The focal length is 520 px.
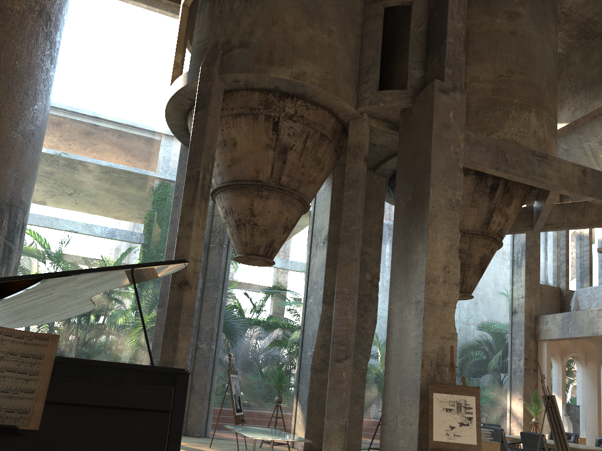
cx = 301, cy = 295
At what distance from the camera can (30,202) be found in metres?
8.24

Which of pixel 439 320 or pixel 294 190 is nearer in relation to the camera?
pixel 439 320

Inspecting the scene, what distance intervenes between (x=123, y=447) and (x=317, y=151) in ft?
29.4

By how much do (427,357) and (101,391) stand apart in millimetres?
6851

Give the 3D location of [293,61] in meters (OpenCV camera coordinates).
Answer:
(-0.12, -3.94, 8.69)

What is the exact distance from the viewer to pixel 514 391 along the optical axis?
15.0 meters

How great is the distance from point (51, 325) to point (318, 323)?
1285 inches

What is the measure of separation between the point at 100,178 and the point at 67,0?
39.8 m

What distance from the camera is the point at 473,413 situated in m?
7.12

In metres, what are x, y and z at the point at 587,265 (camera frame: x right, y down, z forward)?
(9.00, -0.95, 16.22)

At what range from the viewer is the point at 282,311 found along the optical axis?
176 feet

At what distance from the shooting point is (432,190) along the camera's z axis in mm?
8142

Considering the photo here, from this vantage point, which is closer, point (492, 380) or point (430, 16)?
point (430, 16)

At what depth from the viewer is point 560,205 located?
12.7 metres

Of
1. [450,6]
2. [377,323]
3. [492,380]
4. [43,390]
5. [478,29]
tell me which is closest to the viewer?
[43,390]

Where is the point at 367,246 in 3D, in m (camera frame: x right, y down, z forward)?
(1.50, -1.09, 11.65)

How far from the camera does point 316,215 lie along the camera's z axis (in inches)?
482

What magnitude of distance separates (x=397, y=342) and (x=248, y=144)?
14.3 ft

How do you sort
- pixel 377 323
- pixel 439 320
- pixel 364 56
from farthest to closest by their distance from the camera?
pixel 377 323
pixel 364 56
pixel 439 320

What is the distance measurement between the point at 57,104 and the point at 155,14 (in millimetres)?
20230

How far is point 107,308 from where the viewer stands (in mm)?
40193

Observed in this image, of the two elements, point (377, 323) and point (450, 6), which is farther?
point (377, 323)

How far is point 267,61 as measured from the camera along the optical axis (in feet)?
28.3
